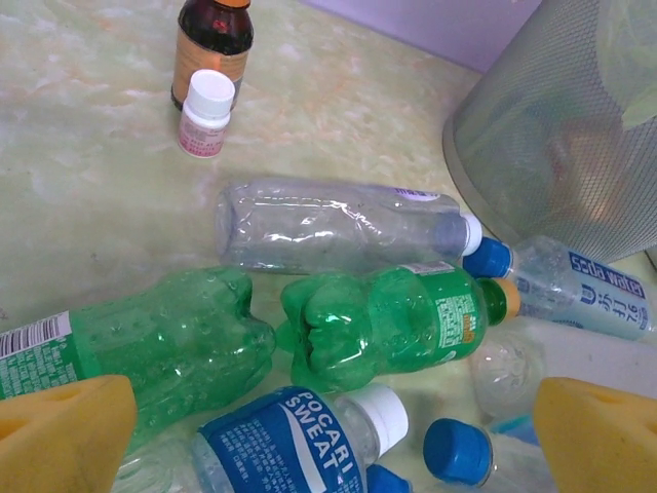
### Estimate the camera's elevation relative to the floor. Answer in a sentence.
The camera is at 0.216m.

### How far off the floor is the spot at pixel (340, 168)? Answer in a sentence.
It's 0.000m up.

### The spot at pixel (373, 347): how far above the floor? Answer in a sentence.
Its height is 0.051m.

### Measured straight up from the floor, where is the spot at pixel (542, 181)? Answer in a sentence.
Its height is 0.067m.

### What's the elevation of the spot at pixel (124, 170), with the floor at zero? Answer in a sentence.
It's 0.000m up.

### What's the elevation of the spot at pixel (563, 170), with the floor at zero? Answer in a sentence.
It's 0.083m up.

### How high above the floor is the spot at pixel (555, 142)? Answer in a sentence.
It's 0.091m up.

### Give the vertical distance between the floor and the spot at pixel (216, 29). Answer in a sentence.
Its height is 0.071m.

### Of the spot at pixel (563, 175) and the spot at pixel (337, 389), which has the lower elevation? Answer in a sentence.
The spot at pixel (337, 389) is lower.

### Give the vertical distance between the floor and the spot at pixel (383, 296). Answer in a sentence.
Its height is 0.056m.

